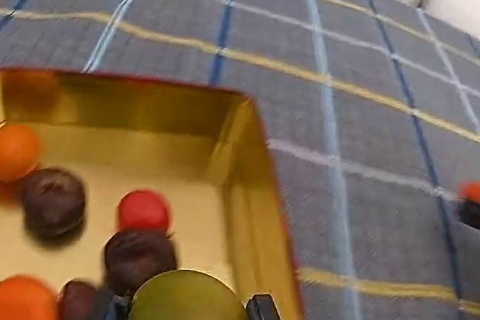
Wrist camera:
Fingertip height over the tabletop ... 0.10 m
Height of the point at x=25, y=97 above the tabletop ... 0.03 m
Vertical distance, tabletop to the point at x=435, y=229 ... 0.00 m
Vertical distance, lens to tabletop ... 0.22 m
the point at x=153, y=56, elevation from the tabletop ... 0.00 m
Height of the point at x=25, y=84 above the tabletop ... 0.04 m
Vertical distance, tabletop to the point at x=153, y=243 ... 0.03 m
